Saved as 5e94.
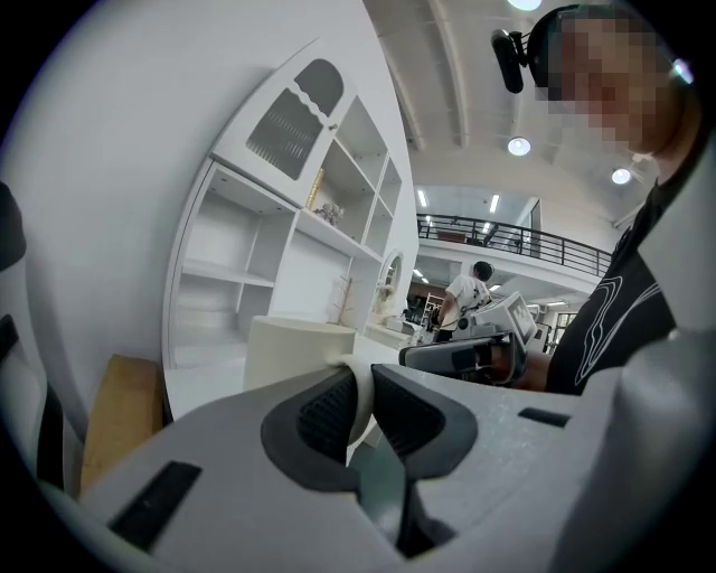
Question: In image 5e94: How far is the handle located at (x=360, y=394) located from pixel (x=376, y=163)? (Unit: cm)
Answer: 109.3

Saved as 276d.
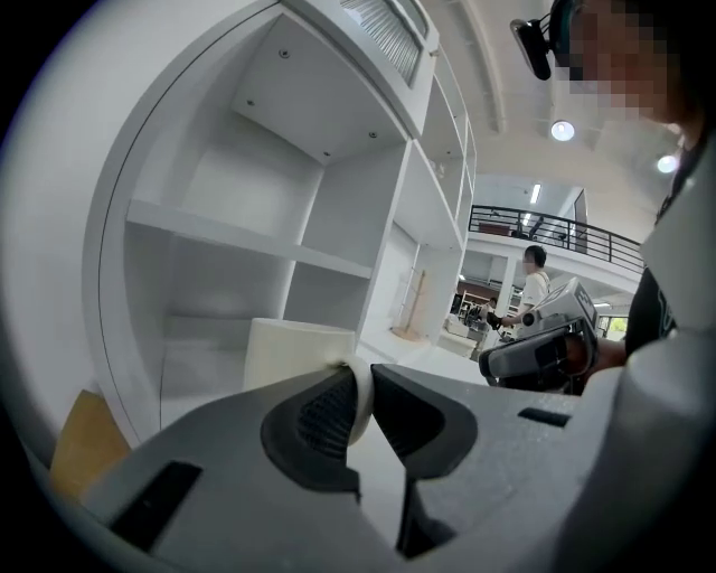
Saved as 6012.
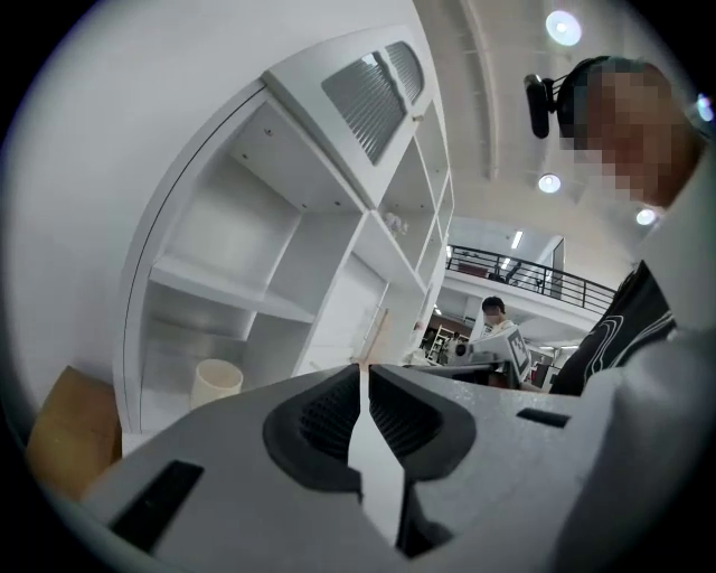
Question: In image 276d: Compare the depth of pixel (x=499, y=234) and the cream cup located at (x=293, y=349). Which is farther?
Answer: pixel (x=499, y=234)

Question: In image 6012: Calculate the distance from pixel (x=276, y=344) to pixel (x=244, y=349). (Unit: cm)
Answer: 17.9

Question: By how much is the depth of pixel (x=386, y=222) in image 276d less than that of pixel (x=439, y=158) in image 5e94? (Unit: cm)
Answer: 402.1

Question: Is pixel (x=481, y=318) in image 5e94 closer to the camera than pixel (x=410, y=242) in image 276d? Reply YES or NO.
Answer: YES

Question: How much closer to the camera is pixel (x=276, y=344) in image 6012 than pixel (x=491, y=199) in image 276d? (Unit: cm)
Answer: 352.5

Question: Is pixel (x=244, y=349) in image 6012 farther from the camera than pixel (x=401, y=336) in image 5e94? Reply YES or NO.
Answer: NO

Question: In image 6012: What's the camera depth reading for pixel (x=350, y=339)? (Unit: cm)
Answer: 88.4

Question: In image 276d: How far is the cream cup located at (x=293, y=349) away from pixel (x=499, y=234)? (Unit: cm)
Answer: 539.7

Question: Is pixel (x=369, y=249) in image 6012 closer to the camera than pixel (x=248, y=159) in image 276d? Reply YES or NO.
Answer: NO

